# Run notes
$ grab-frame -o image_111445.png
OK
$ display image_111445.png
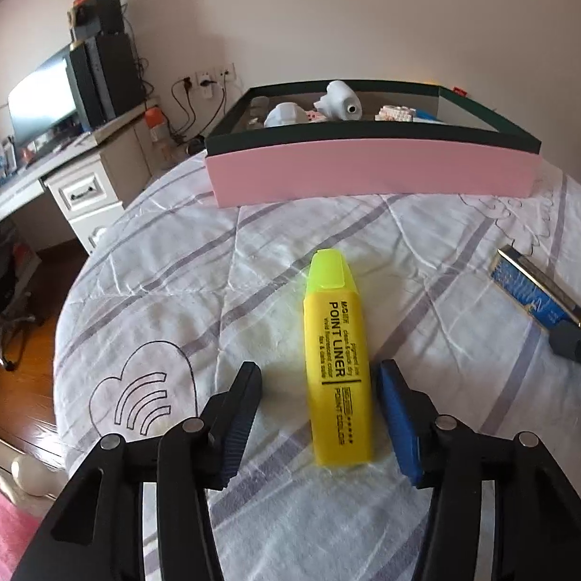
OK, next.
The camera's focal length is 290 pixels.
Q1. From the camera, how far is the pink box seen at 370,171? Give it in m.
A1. Somewhere near 0.197m.

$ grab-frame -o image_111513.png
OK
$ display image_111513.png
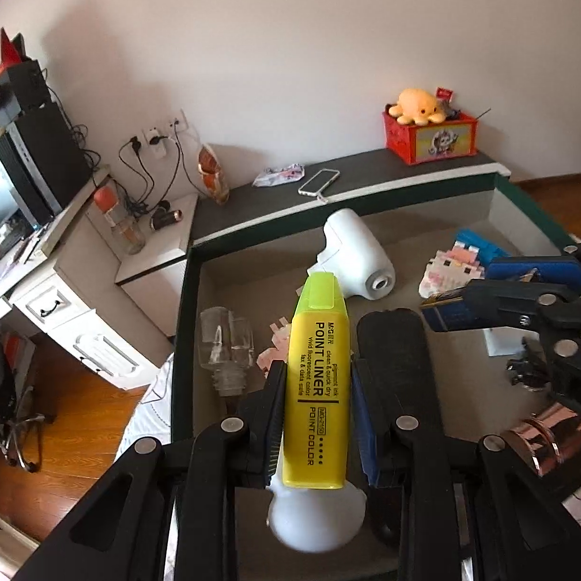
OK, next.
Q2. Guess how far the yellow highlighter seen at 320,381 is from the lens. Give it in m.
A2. The camera is 0.106m from the yellow highlighter seen at 320,381.

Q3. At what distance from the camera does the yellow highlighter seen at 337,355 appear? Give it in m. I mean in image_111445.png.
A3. Maybe 0.102m.

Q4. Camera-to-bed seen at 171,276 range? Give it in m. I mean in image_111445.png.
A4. The camera is 0.161m from the bed seen at 171,276.

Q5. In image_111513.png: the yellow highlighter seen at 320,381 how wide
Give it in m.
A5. Something like 0.025m.

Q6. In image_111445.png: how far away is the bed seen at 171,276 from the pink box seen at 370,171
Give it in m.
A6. Around 0.154m, point to point.

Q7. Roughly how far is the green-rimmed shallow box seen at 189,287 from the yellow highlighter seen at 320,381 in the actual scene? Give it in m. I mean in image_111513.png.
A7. My estimate is 0.128m.

